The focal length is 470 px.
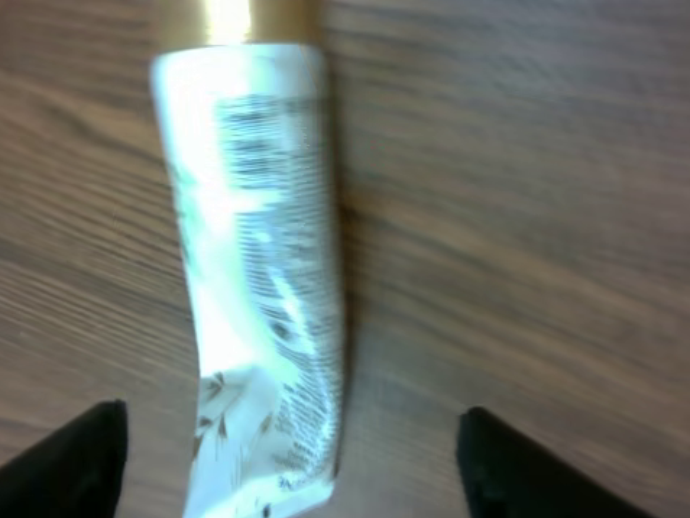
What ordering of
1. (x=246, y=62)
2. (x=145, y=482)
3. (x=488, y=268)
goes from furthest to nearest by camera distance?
(x=145, y=482), (x=488, y=268), (x=246, y=62)

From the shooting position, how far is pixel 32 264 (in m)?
0.201

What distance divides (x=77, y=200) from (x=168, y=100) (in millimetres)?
88

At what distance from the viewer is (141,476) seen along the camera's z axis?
0.233 metres

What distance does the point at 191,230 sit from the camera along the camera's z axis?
146 millimetres

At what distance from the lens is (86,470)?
0.241 ft

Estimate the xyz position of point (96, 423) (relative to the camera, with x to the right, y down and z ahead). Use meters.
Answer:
(-0.044, 0.029, 0.078)

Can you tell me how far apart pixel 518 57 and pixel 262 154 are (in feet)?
0.286

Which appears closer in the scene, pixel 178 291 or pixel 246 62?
pixel 246 62

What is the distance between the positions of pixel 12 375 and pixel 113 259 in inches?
3.83

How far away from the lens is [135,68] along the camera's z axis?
0.168 meters

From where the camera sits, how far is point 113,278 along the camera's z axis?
19.8 centimetres

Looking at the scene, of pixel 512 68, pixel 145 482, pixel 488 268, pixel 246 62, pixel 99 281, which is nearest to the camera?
pixel 246 62

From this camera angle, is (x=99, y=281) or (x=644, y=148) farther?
(x=99, y=281)

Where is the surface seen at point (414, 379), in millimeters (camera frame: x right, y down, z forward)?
(28, 49, 194)

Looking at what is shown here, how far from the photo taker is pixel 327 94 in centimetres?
16.3

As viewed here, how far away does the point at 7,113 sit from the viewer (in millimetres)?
179

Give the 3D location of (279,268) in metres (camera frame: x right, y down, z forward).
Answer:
(-0.021, 0.003, 0.147)

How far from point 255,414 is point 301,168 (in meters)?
0.093

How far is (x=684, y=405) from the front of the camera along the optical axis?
0.601 feet

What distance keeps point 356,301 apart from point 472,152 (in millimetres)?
69

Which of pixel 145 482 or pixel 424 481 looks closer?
pixel 424 481
